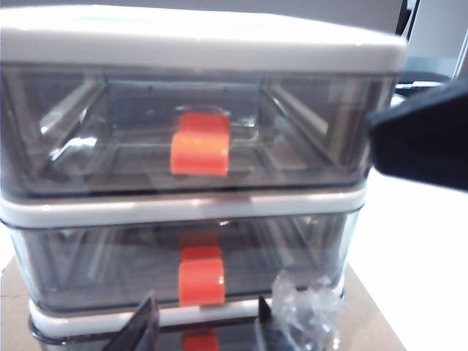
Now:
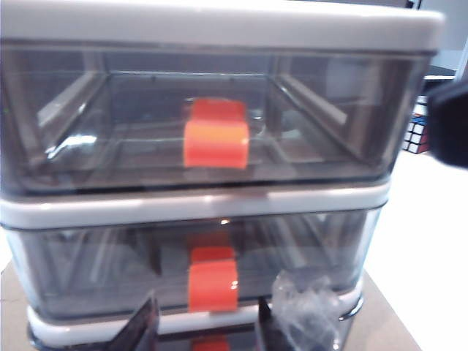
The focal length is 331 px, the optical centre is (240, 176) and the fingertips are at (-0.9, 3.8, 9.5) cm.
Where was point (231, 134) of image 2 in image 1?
[213, 145]
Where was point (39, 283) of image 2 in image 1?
[40, 279]
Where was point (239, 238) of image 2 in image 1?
[226, 238]
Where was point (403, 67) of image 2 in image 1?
[373, 86]
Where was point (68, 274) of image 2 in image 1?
[67, 271]
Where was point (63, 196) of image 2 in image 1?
[63, 198]
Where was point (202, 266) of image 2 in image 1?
[192, 264]
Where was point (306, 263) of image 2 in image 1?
[293, 262]
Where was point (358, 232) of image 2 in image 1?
[339, 233]
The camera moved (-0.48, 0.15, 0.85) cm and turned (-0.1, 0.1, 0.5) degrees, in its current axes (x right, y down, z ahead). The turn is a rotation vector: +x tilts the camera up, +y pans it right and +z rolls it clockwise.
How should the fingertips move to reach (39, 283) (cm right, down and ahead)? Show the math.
Same point in image 1: (40, 279)
Lens distortion: small
Corrected for the turn = (40, 279) rotated by (0.1, -0.1, -0.5) degrees = (40, 280)
Shift in y = 280 - 283 = -3 px, too small to triangulate
Estimated depth ≈ 10.9 cm
Right of the camera = (x - centre x) * depth / focal length = (39 - 240) * 10.9 / 331 = -6.6 cm
Down from the camera = (y - centre y) * depth / focal length = (283 - 176) * 10.9 / 331 = 3.5 cm
From the fingertips = (right, down, depth) - fingertips = (-6.6, 3.5, 10.9) - (-0.9, 3.8, 9.5) = (-5.7, -0.3, 1.4) cm
Would closing now pinch that exact spot? no
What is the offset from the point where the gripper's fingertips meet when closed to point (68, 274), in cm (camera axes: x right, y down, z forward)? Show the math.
Same point in image 1: (67, 271)
Lens distortion: small
Corrected for the turn = (67, 271) rotated by (0.1, -0.1, -0.5) degrees = (67, 272)
Shift in y = 272 - 274 = -2 px, too small to triangulate
Estimated depth ≈ 11.2 cm
Right of the camera = (x - centre x) * depth / focal length = (68 - 240) * 11.2 / 331 = -5.8 cm
Down from the camera = (y - centre y) * depth / focal length = (274 - 176) * 11.2 / 331 = 3.3 cm
From the fingertips = (right, down, depth) - fingertips = (-5.8, 3.3, 11.2) - (-0.9, 3.8, 9.5) = (-4.9, -0.5, 1.7) cm
Would closing now pinch that exact spot? no
